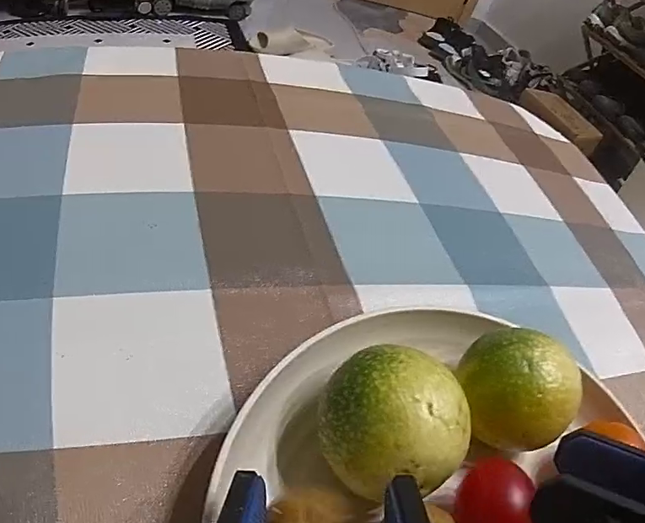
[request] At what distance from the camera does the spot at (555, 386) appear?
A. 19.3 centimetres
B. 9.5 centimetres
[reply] A
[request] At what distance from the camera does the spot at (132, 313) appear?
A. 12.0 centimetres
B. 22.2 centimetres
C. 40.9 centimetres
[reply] B
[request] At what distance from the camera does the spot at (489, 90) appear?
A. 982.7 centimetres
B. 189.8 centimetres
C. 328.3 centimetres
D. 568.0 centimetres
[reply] B
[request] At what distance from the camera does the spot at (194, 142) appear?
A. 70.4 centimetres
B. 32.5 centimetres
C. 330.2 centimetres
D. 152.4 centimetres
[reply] B
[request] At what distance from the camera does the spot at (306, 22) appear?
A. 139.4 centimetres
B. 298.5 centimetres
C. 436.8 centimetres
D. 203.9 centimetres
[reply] D
